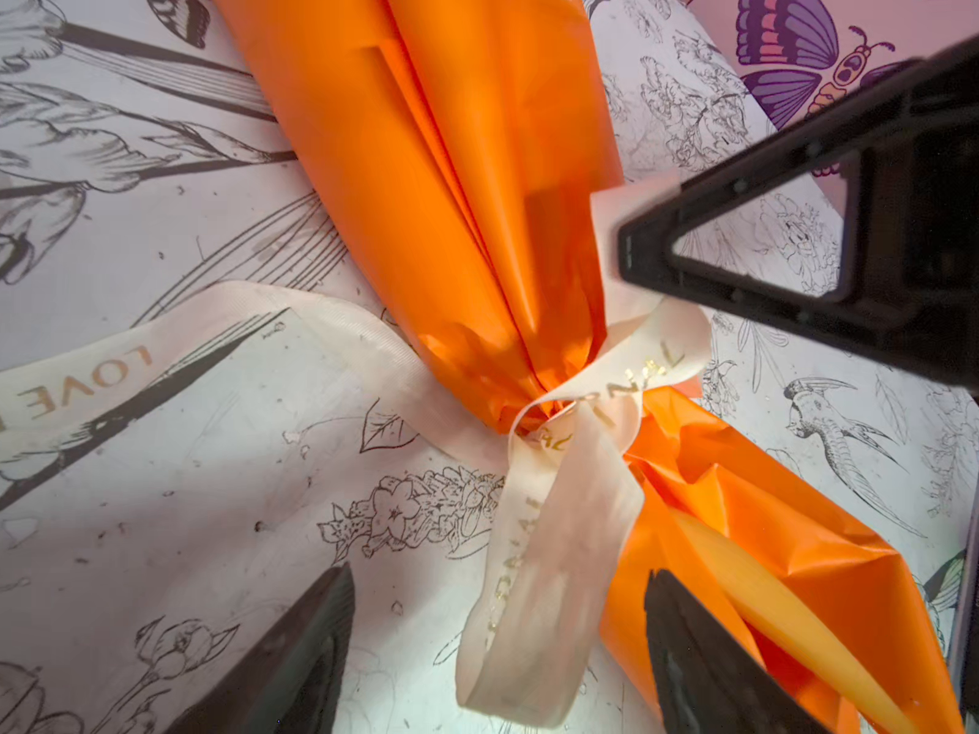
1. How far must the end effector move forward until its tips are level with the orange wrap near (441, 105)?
about 10.3 centimeters
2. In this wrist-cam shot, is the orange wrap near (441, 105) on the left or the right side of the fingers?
left
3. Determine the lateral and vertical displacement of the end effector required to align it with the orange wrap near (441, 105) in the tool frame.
left by 1.7 centimeters and up by 9.7 centimeters
